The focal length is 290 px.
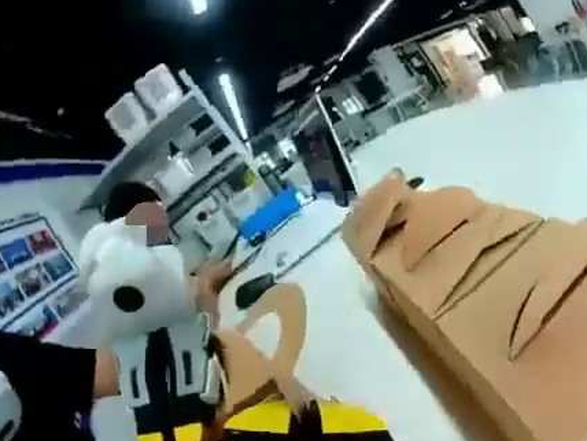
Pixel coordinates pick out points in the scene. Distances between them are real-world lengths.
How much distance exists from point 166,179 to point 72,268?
1.049 m

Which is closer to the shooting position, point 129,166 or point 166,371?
point 166,371

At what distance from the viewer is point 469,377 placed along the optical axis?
0.106 metres

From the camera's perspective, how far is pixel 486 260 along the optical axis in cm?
12.5

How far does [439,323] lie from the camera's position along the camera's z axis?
118 mm

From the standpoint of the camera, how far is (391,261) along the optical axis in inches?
7.69

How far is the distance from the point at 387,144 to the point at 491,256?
1.042m

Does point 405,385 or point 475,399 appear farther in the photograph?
point 405,385

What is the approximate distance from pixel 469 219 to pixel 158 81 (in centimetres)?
253.0

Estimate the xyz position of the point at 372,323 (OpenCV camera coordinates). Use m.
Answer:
(0.082, 0.105, 0.279)

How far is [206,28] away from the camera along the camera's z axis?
259.6 centimetres

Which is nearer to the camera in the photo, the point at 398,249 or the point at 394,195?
the point at 398,249

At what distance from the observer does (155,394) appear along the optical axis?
159 millimetres

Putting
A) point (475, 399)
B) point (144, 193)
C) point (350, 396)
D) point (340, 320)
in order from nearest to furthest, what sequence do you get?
point (475, 399) → point (350, 396) → point (340, 320) → point (144, 193)

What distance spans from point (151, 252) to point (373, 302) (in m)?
0.238

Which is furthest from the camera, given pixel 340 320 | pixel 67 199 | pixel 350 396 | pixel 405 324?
pixel 67 199

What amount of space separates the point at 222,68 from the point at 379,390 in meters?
4.356

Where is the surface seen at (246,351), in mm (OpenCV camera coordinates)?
(-39, 103, 212)

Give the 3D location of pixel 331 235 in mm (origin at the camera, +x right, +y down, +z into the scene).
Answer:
(78, 31, 594)

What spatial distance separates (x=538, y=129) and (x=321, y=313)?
50.2 cm

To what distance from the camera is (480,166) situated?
40.6 cm

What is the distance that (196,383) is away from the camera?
163 millimetres

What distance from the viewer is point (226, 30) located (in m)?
2.883
